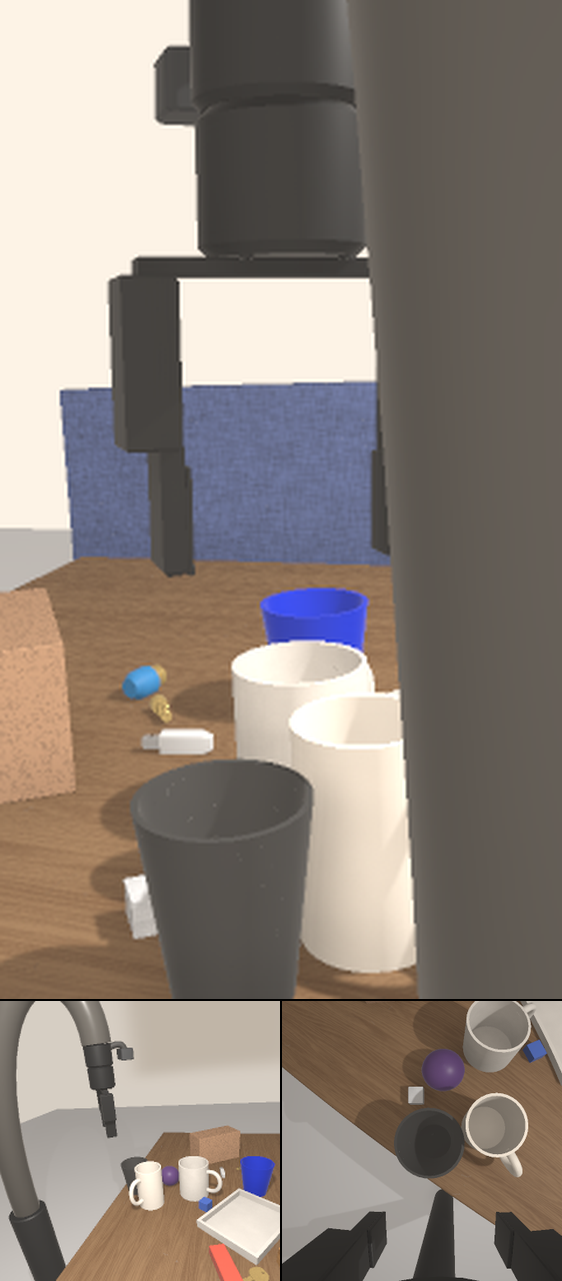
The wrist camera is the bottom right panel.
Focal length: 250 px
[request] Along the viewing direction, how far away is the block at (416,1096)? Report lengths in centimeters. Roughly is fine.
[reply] 34 cm
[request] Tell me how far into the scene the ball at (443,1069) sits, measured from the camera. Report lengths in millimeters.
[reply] 294 mm
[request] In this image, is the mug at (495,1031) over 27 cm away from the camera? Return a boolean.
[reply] True
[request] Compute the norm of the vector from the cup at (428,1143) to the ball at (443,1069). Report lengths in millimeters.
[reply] 106 mm
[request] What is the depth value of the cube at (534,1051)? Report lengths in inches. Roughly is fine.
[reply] 12 in
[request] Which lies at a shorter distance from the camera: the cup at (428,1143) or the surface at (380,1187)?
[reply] The cup at (428,1143)
